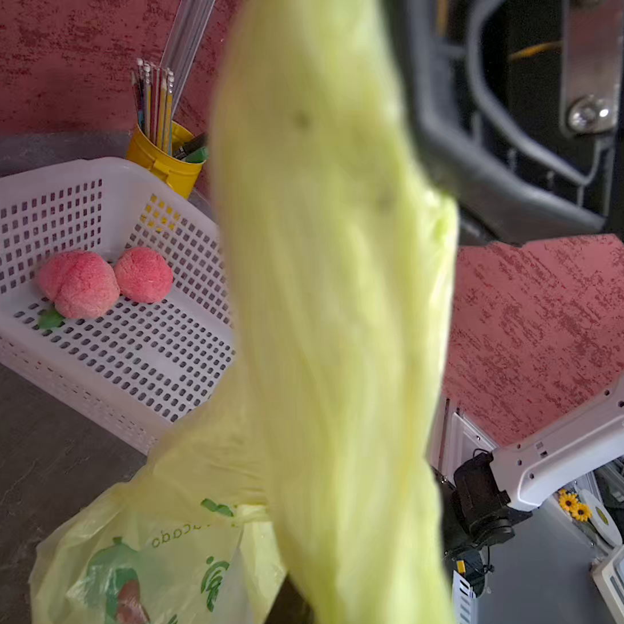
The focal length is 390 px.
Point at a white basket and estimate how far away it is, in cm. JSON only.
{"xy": [134, 365], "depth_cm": 41.7}
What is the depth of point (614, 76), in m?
0.078
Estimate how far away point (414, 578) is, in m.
0.063
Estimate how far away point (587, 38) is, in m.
0.076
